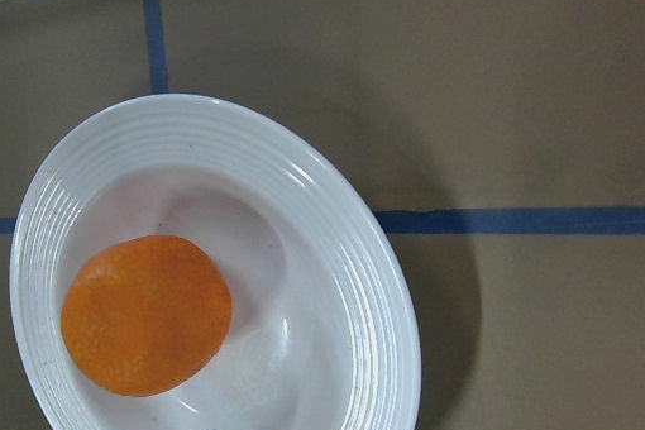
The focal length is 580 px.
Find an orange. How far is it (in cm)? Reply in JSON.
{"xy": [146, 315], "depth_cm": 23.7}
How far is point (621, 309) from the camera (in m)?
0.21
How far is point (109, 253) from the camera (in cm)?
25.1
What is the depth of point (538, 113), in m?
0.21
